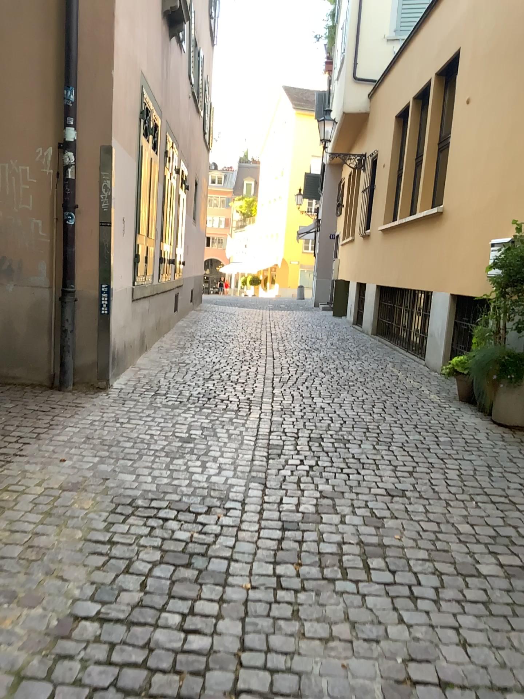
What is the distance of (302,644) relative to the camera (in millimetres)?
1904

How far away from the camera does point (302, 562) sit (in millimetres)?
2445

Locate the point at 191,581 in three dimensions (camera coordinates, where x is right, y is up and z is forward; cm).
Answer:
(-27, -92, 224)

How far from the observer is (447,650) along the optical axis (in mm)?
1911

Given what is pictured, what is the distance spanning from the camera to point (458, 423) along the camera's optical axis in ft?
15.7

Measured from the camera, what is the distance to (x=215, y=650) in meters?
1.86

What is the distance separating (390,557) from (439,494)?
0.87 m

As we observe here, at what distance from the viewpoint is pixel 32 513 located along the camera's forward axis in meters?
2.69

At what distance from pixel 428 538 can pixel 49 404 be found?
3000 millimetres

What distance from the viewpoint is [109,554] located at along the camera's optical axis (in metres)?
2.39

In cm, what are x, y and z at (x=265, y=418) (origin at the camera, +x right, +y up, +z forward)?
(3, -60, 459)

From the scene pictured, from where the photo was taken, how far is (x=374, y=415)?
15.9ft

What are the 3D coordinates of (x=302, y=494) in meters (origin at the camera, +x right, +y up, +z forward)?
(0.23, -0.83, 3.18)

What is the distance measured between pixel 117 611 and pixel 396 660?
937 mm

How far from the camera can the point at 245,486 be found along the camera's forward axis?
10.6ft

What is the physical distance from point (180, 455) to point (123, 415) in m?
0.90

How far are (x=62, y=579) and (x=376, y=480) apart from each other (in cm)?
189
